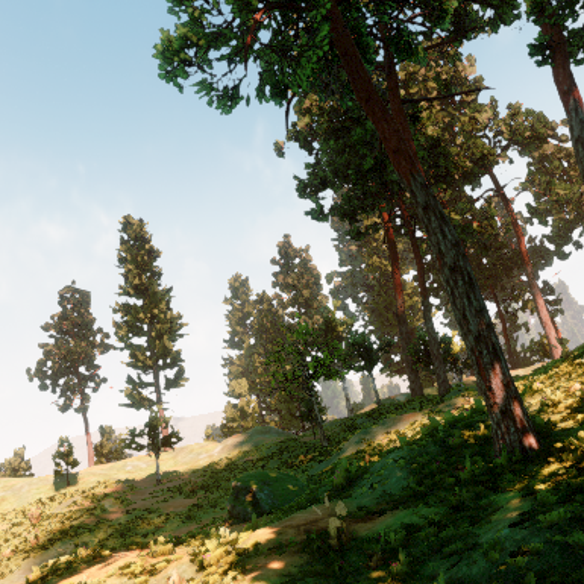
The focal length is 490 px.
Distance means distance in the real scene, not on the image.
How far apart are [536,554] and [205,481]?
26980 millimetres

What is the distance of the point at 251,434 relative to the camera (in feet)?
135

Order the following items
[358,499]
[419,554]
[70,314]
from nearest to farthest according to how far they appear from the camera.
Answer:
[419,554], [358,499], [70,314]

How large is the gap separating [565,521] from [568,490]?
85 cm

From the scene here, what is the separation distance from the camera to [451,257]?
9.53 meters

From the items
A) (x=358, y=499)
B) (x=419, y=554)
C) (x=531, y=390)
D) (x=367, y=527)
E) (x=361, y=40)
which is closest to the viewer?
(x=419, y=554)

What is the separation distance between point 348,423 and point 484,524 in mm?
26657

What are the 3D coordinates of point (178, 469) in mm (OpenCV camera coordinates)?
(-9118, 14398, 38863)

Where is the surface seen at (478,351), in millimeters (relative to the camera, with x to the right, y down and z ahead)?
(3539, 1143, 9087)

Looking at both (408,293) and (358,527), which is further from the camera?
(408,293)

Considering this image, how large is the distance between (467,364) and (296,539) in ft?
99.5

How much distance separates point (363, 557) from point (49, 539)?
20515 mm

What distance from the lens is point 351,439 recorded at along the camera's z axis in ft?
77.2

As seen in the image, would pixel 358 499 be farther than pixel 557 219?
No

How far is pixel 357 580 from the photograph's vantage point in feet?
22.3

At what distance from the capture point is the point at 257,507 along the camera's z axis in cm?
1546

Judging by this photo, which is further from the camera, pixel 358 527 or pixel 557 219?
pixel 557 219

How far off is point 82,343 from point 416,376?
37.2m

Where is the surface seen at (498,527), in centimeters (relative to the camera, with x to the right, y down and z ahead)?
(267, 305, 614)

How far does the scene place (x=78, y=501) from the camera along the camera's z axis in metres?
28.0

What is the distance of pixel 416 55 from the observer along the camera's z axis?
14102 millimetres

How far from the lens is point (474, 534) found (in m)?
6.41

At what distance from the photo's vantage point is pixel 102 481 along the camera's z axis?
3459 centimetres
